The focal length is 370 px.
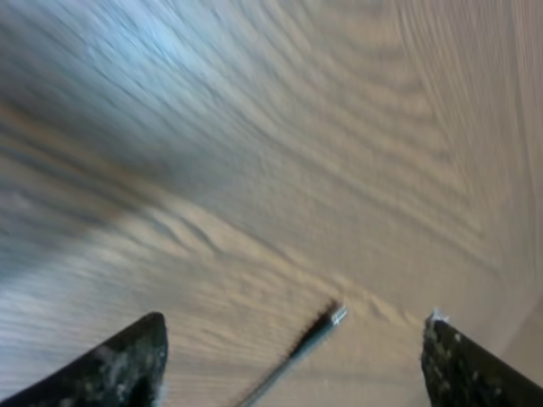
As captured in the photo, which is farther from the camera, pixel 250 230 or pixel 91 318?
pixel 250 230

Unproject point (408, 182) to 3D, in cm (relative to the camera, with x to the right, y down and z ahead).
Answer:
(9.4, -1.4, 24.3)

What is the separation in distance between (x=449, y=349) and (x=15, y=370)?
0.144m

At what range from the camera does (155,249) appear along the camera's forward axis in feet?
0.484

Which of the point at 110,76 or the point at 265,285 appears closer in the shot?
the point at 110,76

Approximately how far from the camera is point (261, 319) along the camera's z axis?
0.687ft

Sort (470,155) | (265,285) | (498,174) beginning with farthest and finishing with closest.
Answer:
(498,174)
(470,155)
(265,285)

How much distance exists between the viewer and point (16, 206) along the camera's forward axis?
0.113m

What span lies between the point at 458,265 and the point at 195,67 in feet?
1.196

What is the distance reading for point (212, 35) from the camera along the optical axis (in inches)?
4.88

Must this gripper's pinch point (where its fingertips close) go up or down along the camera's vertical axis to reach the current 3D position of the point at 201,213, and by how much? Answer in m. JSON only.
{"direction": "up", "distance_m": 0.030}

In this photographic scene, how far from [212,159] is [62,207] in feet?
0.172

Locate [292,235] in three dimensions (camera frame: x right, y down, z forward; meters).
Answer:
(0.011, 0.017, 0.194)

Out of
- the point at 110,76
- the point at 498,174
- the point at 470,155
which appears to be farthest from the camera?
the point at 498,174

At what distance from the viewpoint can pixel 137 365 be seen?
0.078 metres

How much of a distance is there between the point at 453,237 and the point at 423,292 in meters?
0.061

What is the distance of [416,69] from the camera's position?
196 mm

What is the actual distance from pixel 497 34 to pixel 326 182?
162 millimetres

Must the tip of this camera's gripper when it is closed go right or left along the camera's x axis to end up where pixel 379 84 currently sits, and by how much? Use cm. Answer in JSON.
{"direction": "right", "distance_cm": 4.9}

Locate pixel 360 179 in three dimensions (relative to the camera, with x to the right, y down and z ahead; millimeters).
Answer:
(51, -14, 208)

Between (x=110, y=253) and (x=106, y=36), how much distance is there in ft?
0.239

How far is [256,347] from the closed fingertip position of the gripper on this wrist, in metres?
0.135

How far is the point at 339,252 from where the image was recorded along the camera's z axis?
229 mm

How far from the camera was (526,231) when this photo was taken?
0.510 meters

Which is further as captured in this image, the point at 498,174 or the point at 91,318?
the point at 498,174

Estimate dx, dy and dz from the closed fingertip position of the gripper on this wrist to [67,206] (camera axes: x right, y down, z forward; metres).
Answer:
(-0.071, -0.033, 0.026)

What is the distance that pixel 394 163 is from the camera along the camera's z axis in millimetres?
222
